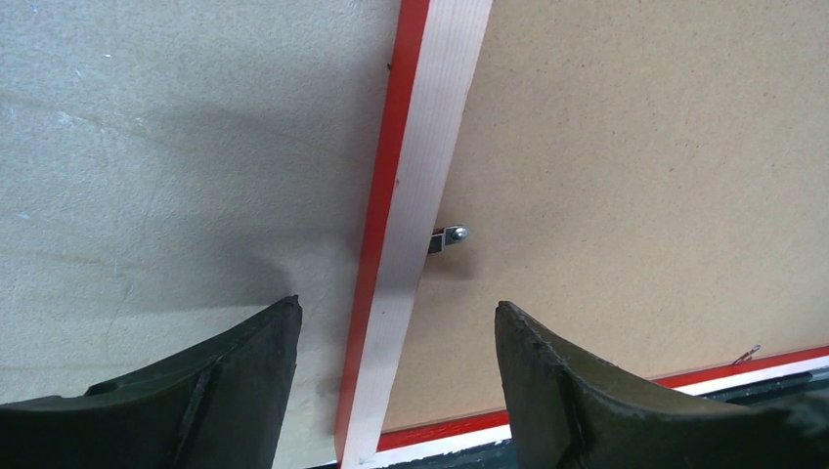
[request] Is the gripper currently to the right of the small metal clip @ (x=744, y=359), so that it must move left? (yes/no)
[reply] no
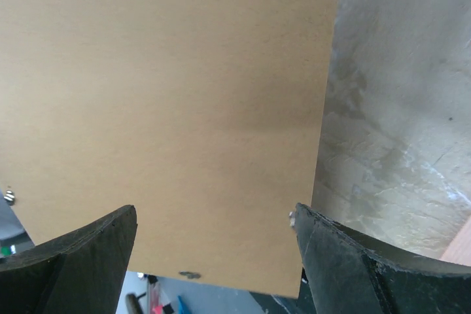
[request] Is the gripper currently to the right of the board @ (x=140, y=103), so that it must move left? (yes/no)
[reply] yes
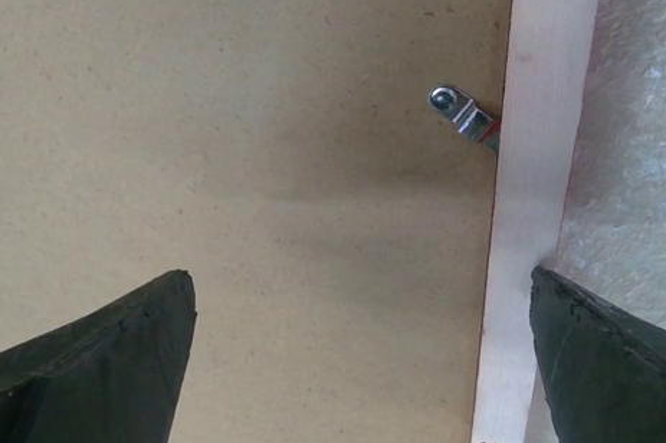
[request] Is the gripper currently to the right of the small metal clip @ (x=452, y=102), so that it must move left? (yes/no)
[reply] no
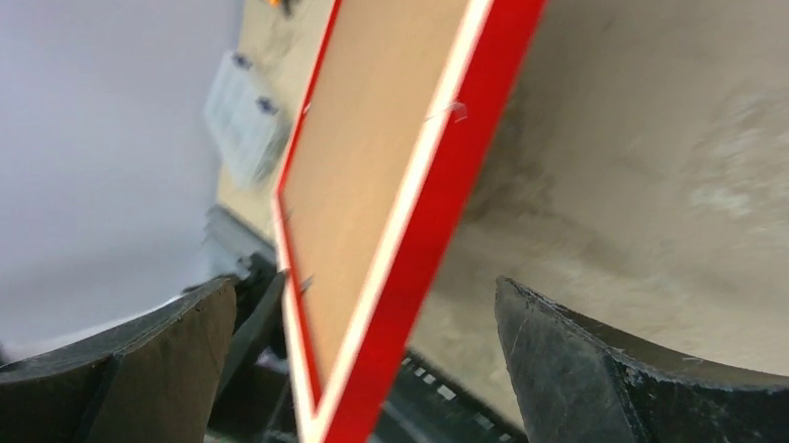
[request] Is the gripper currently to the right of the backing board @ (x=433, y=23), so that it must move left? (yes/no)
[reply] no
